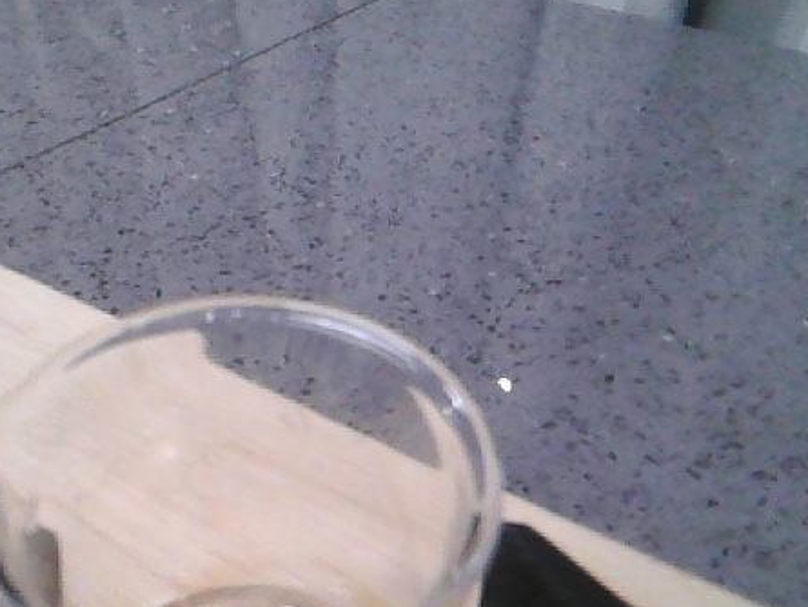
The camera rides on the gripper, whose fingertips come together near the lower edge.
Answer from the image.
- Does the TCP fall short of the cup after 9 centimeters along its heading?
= Nope
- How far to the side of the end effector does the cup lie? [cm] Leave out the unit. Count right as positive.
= -0.8
